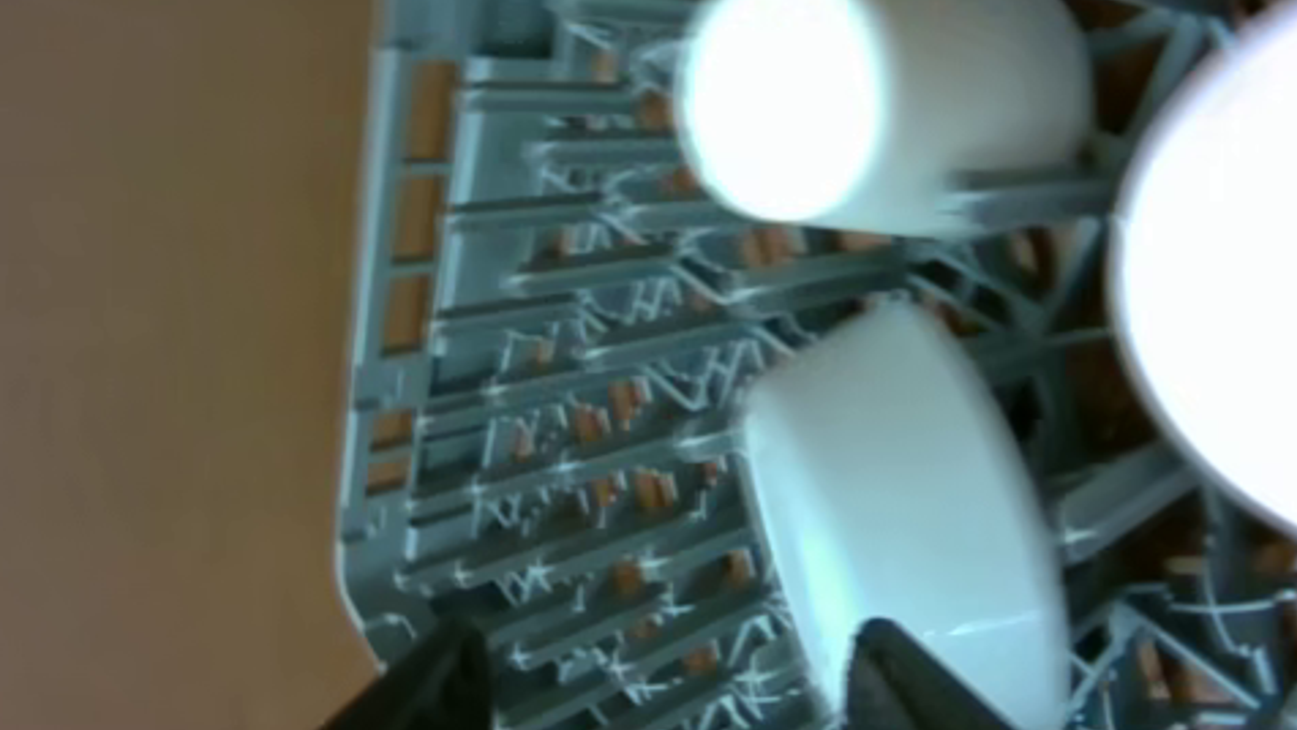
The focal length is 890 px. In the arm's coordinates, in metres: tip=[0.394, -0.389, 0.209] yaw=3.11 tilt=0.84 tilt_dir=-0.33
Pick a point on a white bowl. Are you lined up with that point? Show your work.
White bowl: pixel (895, 497)
Spot straight below the gripper: (1109, 432)
Error right in the picture ≈ -0.037 m
Error up in the picture ≈ -0.020 m
Picture right, in the arm's axes = (cos(yaw), sin(yaw)) = (cos(3.11), sin(3.11)) = (-1.000, 0.032)
Picture up, in the arm's axes = (-sin(yaw), cos(yaw)) = (-0.032, -1.000)
Move = error right × picture right + error up × picture up = -0.037 × (-1.000, 0.032) + (-0.020) × (-0.032, -1.000) = (0.038, 0.019) m
Goal = tip + move = (0.394, -0.389) + (0.038, 0.019) = (0.432, -0.370) m
Distance to move = √(0.038² + 0.019²) = 0.042 m
Lined up (within 0.02 m)? 0.042 ≥ 0.02, so no
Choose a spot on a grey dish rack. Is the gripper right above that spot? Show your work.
Grey dish rack: pixel (505, 34)
Spot straight below the gripper: (1109, 432)
Error right in the picture ≈ -0.291 m
Error up in the picture ≈ 0.106 m
Picture right, in the arm's axes = (cos(yaw), sin(yaw)) = (cos(3.11), sin(3.11)) = (-1.000, 0.032)
Picture up, in the arm's axes = (-sin(yaw), cos(yaw)) = (-0.032, -1.000)
Move = error right × picture right + error up × picture up = -0.291 × (-1.000, 0.032) + 0.106 × (-0.032, -1.000) = (0.288, -0.115) m
Goal = tip + move = (0.394, -0.389) + (0.288, -0.115) = (0.682, -0.504) m
Distance to move = √(0.288² + (-0.115)²) = 0.310 m
Lined up (within 0.02 m)? 0.310 ≥ 0.02, so no
